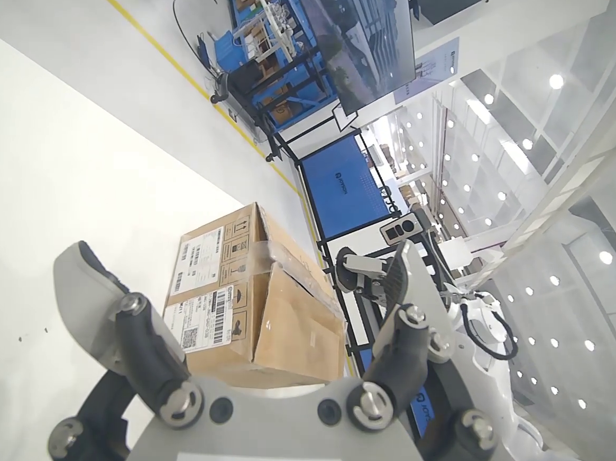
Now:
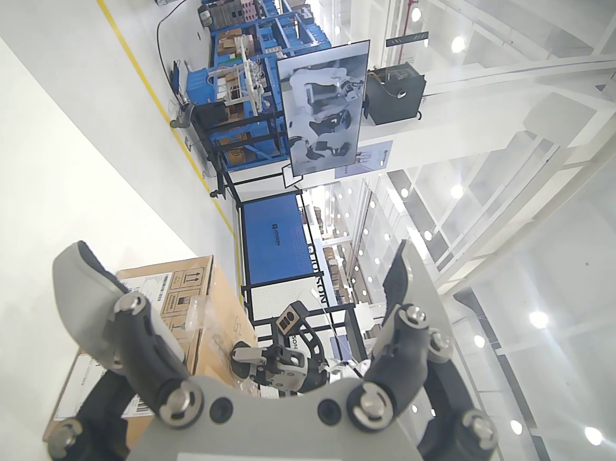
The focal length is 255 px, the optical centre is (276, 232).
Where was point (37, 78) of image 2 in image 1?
[87, 95]
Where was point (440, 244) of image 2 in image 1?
[545, 151]
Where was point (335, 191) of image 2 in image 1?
[401, 120]
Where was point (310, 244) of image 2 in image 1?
[382, 187]
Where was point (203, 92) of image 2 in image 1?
[233, 57]
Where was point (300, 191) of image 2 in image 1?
[358, 130]
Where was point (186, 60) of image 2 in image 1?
[209, 30]
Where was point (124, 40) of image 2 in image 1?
[147, 33]
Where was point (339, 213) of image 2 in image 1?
[411, 144]
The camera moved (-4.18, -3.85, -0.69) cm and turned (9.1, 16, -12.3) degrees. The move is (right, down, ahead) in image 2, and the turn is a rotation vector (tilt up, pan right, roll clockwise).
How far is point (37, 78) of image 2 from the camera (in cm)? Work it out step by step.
Match in image 1: (87, 95)
Lens distortion: too large to triangulate
Depth by eye: about 97.9 cm
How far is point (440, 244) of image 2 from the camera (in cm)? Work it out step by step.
Match in image 1: (545, 151)
Lens distortion: too large to triangulate
Depth by eye: about 811.1 cm
